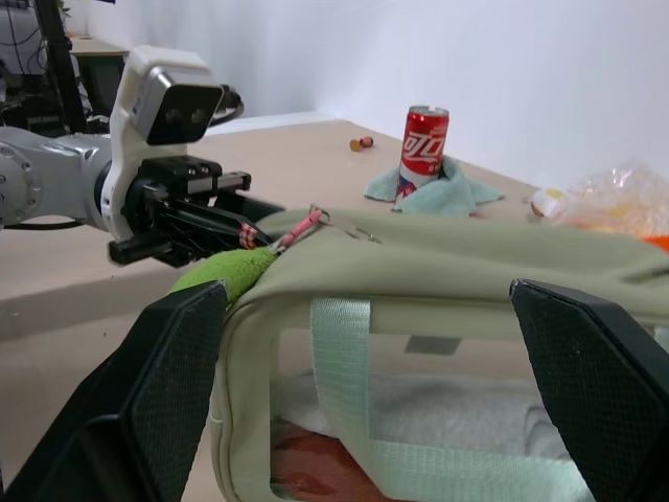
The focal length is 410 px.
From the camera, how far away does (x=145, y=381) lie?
0.199ft

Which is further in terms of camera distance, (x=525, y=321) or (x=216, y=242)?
(x=216, y=242)

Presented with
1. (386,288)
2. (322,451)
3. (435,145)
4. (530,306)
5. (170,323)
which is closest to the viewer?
(170,323)

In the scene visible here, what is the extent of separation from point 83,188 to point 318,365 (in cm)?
20.8

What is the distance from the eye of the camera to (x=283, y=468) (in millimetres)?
216

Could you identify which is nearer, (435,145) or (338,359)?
(338,359)

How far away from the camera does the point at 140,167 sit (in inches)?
9.62

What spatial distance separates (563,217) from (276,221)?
0.31m

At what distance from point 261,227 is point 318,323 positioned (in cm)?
7.2

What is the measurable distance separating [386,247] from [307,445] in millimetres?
126

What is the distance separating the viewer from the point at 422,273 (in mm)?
154

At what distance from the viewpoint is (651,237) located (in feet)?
1.30

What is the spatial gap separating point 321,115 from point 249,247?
3.041 feet

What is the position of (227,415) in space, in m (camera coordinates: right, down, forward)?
(-0.043, 0.069, 0.170)

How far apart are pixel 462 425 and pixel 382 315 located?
4.59 inches

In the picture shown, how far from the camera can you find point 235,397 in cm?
16.7

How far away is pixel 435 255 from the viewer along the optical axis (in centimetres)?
16.3

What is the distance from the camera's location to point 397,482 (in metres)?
0.19

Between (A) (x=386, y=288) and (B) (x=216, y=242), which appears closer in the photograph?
(A) (x=386, y=288)

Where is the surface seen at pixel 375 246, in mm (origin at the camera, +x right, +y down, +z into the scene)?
(19, -2, 169)

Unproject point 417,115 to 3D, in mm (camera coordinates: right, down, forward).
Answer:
(113, -175, 533)

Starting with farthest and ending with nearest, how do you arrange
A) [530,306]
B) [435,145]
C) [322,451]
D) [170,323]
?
[435,145] → [322,451] → [530,306] → [170,323]

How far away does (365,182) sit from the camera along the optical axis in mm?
690
